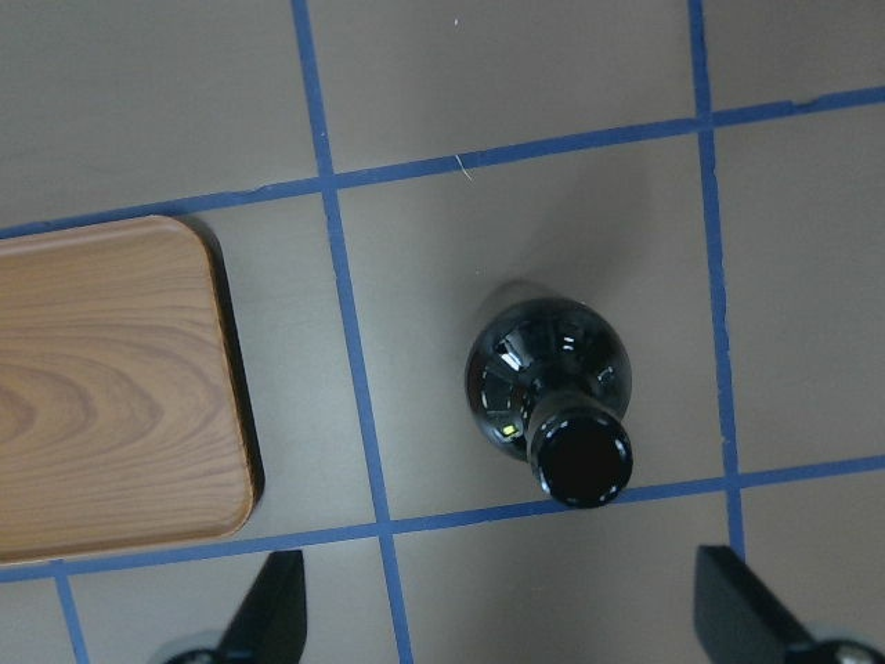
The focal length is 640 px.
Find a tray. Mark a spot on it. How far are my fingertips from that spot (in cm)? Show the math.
Where the fingertips would meet: at (495, 563), depth: about 16.0 cm
Tray: at (97, 386), depth: about 42.5 cm
Forward = object depth - fingertip depth = 42.5 - 16.0 = 26.5 cm
Right of the fingertips: about -24.5 cm
Down from the fingertips: about -2.1 cm
Straight-line distance = sqrt(forward^2 + right^2 + down^2) = sqrt(26.5^2 + (-24.5)^2 + (-2.1)^2) = 36.2 cm
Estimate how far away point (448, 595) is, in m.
0.45
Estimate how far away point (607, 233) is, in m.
0.40
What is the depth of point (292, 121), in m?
0.40
